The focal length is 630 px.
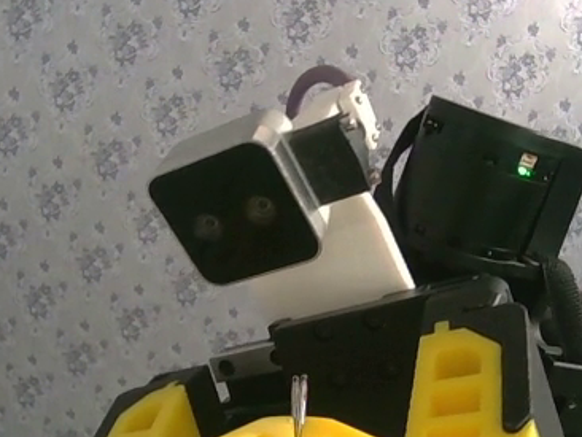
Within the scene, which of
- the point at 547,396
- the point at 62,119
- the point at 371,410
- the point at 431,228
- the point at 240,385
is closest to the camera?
the point at 547,396

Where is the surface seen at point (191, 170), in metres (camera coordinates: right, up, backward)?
(-0.026, 0.012, -0.163)

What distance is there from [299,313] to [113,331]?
0.611 meters

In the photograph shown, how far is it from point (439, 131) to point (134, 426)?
15.2 cm

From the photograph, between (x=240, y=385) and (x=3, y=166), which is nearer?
(x=240, y=385)

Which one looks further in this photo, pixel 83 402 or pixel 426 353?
pixel 83 402

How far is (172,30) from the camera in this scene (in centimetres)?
65.6

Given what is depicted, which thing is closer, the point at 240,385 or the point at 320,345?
the point at 320,345

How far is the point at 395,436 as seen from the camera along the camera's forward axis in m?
0.182

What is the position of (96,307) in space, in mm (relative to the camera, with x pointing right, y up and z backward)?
(-236, -108, -753)

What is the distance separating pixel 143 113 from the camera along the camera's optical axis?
26.88 inches

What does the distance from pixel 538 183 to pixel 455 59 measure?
0.440m

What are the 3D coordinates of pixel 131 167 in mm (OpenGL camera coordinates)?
(-180, 57, -701)

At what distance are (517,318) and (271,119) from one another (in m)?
0.082

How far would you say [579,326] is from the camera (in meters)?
0.260

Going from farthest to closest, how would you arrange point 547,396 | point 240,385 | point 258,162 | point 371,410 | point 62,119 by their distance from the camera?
point 62,119
point 240,385
point 371,410
point 258,162
point 547,396

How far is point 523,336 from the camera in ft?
0.455

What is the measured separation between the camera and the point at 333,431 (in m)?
0.084

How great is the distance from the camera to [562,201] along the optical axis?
252 mm

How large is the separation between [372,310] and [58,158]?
1.984 ft

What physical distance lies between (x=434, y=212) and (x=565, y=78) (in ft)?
1.601

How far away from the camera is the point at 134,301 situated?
0.748 m

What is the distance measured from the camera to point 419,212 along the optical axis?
245mm
